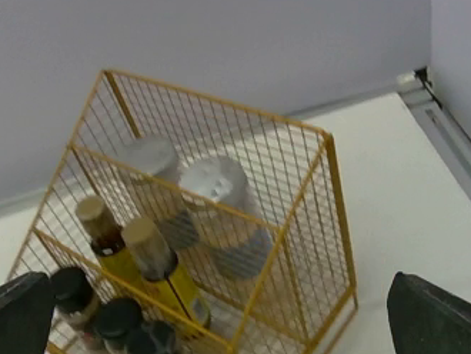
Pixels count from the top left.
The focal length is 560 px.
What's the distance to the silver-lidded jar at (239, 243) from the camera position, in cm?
49
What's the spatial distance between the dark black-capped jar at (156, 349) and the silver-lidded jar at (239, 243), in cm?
12
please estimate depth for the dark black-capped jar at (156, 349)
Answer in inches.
17
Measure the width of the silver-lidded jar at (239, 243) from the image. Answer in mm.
54
